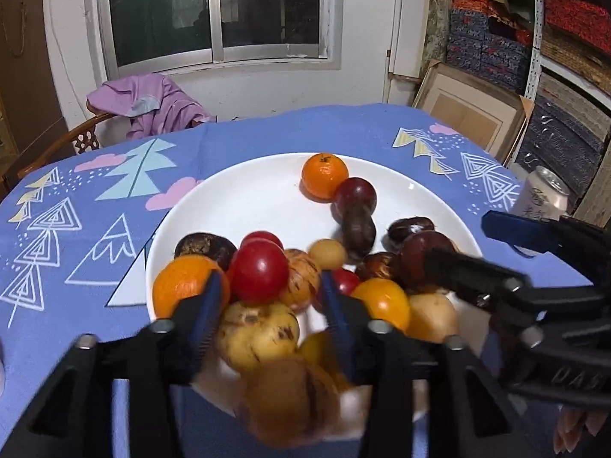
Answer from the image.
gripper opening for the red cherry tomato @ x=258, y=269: 1.2 inches.
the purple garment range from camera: 30.8 inches.
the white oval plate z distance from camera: 9.9 inches.
